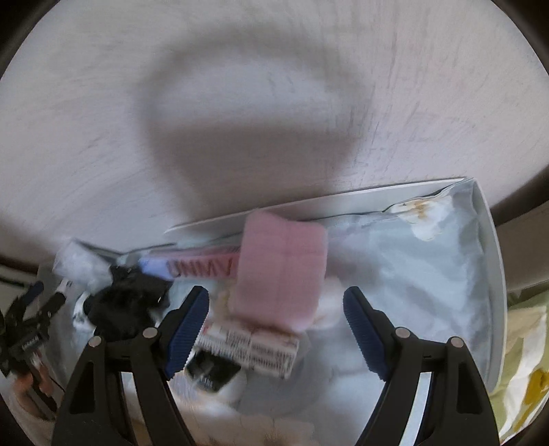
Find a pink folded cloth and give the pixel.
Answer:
[281, 274]

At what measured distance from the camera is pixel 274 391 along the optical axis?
0.136 metres

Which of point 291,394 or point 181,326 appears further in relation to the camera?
point 291,394

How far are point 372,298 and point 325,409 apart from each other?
10.4cm

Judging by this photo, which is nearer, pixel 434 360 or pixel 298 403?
pixel 434 360

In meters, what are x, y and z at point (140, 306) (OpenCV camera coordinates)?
(-0.127, 0.071, 0.160)

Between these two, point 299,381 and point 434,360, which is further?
point 299,381

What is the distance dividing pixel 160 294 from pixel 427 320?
0.236m

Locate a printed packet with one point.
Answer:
(250, 350)

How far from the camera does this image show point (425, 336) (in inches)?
5.18

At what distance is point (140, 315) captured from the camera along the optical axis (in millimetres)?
158

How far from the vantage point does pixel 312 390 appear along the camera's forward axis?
0.134 metres

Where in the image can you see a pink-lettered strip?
(202, 266)

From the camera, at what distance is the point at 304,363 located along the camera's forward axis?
0.472ft

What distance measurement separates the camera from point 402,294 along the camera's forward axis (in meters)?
0.147

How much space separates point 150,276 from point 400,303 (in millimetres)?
221

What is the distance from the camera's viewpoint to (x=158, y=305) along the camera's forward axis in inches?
6.34

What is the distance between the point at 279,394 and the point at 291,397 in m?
0.010

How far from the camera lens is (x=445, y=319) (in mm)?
129

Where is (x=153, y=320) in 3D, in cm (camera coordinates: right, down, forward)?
(-11.2, 8.2, 15.8)
